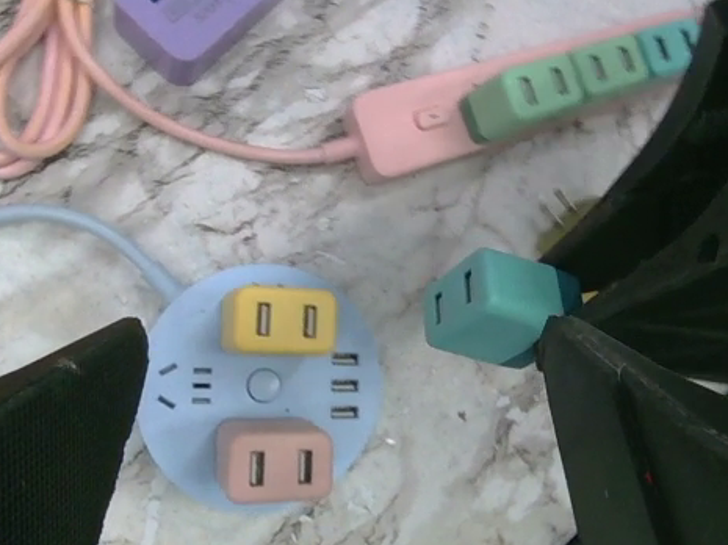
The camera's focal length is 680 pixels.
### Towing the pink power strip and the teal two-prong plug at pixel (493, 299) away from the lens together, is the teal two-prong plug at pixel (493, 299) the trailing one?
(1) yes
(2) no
1

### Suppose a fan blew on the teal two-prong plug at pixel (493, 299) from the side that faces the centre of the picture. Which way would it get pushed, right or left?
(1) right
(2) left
1

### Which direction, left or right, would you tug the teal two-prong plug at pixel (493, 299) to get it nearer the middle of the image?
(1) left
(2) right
1

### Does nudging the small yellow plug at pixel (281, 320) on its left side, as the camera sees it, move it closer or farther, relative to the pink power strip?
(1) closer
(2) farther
1

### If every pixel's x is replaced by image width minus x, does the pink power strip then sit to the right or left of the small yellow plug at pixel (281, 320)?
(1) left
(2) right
1

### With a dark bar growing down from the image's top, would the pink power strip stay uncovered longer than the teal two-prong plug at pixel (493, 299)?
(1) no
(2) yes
1

